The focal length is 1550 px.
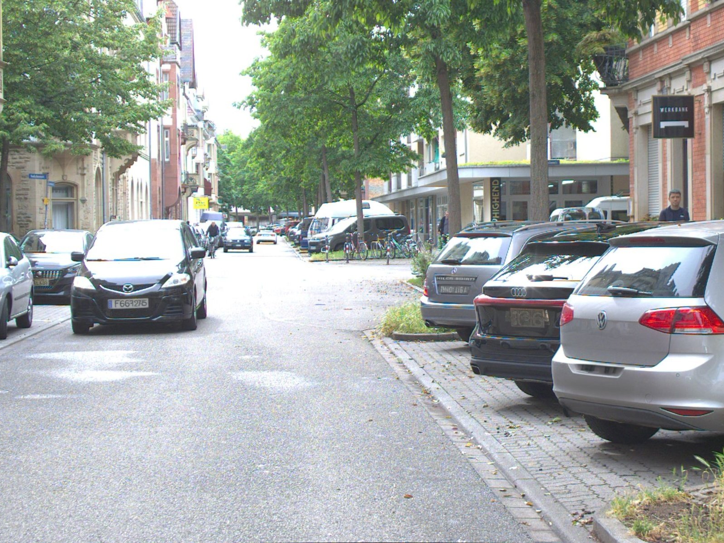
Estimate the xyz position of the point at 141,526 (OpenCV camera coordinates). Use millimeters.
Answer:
(-1128, 1298, 7964)

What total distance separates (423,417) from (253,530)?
4.52 meters

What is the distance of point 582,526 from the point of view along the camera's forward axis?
7847 mm

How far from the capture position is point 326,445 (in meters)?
10.8

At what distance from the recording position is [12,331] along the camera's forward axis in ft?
68.0

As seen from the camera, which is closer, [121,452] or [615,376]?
[615,376]

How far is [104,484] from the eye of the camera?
9122 mm

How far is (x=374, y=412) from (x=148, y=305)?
9.69 metres

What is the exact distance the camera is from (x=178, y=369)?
642 inches

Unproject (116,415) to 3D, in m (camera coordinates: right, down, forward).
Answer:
(-1.97, 1.14, 12.44)

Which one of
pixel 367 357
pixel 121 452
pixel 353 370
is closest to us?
pixel 121 452

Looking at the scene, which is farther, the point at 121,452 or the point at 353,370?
the point at 353,370

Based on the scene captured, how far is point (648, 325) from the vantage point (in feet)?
29.5

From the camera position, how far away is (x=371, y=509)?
8.40m

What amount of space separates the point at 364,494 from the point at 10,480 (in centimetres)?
221

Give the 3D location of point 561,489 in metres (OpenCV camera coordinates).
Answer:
(1.14, 1.24, 8.85)

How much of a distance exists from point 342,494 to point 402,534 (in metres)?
1.16

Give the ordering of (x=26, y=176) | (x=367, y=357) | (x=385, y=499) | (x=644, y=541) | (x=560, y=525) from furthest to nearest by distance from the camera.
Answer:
(x=26, y=176), (x=367, y=357), (x=385, y=499), (x=560, y=525), (x=644, y=541)

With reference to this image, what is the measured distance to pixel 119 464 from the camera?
32.3 feet

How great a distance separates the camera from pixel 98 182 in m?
60.2

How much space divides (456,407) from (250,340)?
7466mm

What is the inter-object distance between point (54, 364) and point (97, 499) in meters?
8.50

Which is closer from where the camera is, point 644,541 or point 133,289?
point 644,541
